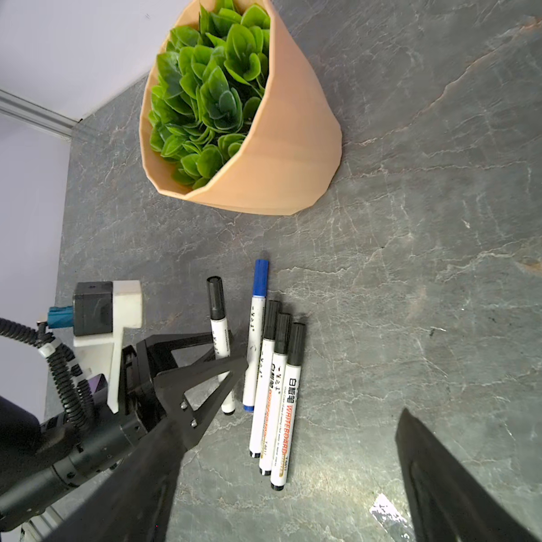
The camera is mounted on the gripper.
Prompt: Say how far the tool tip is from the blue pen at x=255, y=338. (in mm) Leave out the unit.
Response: 204

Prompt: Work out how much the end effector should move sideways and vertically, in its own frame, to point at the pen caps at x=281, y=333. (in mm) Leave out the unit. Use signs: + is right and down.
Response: -4, 92

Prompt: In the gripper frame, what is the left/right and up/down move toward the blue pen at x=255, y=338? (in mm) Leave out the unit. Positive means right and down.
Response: -30, 108

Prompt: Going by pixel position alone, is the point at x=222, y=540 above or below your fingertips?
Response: below

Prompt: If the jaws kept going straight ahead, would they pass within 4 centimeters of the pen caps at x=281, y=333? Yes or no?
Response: no

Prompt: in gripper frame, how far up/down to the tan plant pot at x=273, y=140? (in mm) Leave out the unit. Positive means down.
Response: -66

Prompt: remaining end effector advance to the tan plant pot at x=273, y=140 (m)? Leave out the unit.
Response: 0.131

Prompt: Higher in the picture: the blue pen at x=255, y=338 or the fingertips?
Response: the blue pen at x=255, y=338

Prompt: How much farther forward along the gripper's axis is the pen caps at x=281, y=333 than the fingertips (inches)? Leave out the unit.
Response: 6.2

